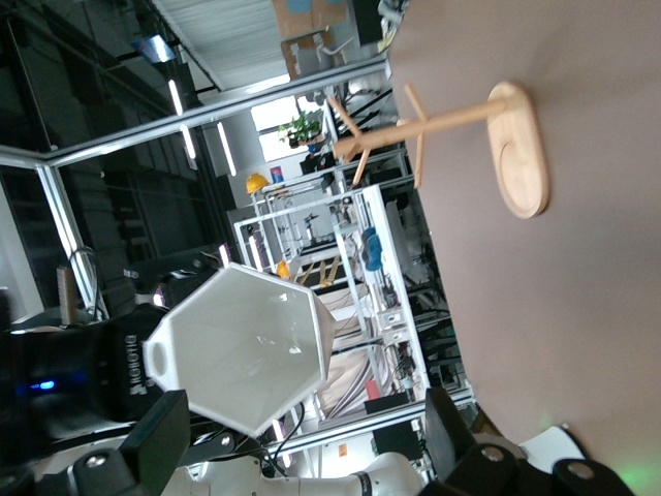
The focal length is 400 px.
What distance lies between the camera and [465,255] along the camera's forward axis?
1.08m

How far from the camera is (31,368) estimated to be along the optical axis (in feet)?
0.72

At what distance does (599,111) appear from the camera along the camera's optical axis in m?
0.45

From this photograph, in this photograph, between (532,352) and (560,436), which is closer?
(560,436)

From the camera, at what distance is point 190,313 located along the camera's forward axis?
214 mm

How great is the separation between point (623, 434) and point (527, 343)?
265 mm

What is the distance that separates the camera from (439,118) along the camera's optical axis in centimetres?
62.3

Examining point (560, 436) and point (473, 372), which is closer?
point (560, 436)

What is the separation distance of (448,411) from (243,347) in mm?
125

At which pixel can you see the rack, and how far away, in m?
(444, 119), 0.625 m

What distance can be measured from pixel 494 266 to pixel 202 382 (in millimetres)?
814

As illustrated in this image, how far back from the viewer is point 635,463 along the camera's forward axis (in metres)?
0.57

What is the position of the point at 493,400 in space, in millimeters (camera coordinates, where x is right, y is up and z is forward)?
(481, -454, 1195)

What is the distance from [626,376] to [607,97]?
368mm

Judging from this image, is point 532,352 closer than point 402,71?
Yes

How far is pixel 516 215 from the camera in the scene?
2.373ft

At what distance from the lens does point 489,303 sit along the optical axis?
39.23 inches

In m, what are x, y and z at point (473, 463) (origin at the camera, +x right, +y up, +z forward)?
(0.036, -0.054, 0.100)
